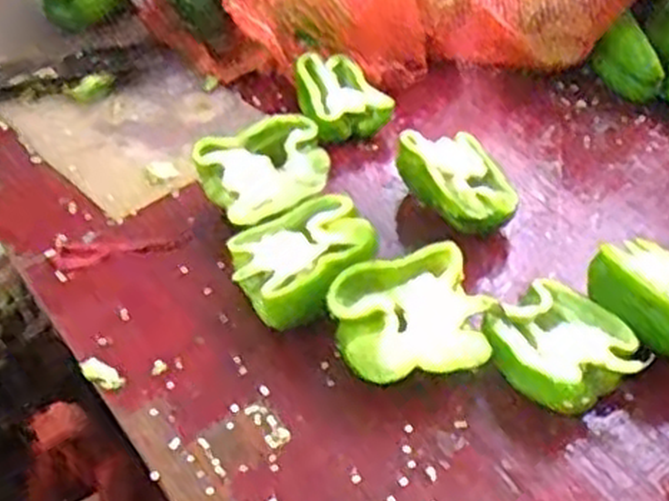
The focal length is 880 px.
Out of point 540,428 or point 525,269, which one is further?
point 525,269

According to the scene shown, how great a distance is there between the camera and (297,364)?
60.1cm

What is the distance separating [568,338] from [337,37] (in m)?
0.415

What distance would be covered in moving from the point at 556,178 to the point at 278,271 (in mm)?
280

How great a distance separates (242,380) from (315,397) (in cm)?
5.1

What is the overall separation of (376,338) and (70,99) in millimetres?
543

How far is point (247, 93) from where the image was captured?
34.66 inches

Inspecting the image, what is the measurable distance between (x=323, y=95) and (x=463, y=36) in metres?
0.163

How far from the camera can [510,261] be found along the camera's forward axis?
2.271 ft

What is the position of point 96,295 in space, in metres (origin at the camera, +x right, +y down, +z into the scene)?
(-0.182, 0.035, 0.684)

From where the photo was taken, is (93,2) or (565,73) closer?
(565,73)

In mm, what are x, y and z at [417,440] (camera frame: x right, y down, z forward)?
(52, 119, 549)

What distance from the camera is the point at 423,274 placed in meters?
0.576

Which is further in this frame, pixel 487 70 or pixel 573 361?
pixel 487 70

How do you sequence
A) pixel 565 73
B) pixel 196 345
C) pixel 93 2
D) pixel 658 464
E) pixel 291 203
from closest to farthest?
1. pixel 658 464
2. pixel 196 345
3. pixel 291 203
4. pixel 565 73
5. pixel 93 2

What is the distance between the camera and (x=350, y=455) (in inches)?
21.46

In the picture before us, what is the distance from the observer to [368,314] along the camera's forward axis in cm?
56.6

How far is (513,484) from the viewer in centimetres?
52.5

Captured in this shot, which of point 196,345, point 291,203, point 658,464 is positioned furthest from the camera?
point 291,203

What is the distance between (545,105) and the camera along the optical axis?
0.820 meters

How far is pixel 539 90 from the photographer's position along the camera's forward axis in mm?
832

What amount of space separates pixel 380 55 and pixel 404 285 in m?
0.345

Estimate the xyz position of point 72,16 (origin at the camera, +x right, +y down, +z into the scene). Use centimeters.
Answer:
(-31.9, -28.6, 109.0)
